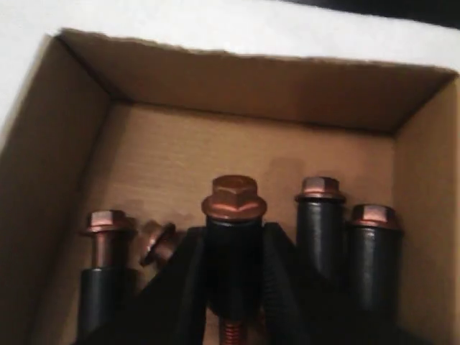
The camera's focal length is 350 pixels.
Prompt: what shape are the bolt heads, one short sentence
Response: The bolt heads are hexagonal with a round flange.

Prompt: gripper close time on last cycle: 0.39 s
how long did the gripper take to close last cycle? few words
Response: 0.39 s

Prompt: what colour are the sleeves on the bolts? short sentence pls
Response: The sleeves are black.

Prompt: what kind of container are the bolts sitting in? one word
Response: Box

